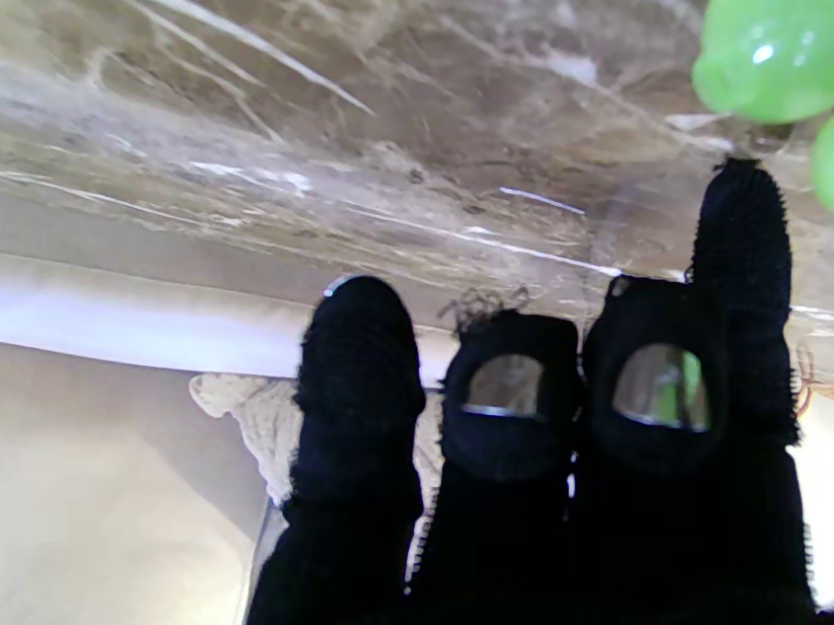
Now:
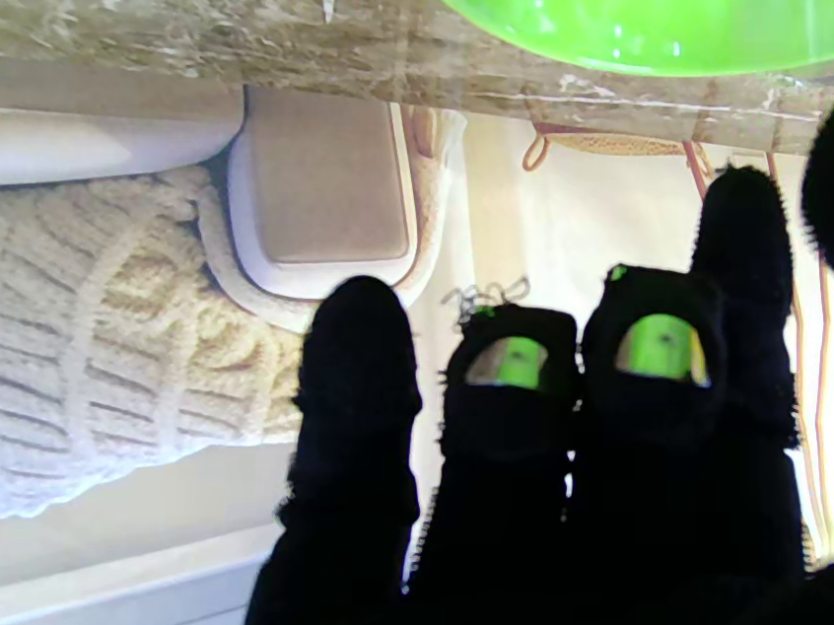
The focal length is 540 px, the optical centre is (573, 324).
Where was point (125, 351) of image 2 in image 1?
hidden
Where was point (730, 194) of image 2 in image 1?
on the gripper
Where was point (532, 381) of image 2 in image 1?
moved
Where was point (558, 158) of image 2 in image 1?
[813, 404]
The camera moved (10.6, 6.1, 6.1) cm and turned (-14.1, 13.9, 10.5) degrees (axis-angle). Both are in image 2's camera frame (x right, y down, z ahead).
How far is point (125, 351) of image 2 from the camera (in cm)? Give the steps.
Same point in image 1: hidden, so can't triangulate
Depth by eye ≈ 27.1 cm
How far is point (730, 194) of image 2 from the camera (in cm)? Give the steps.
Same point in image 1: it moves with the camera, so can't triangulate
Depth by eye ≈ 11.0 cm
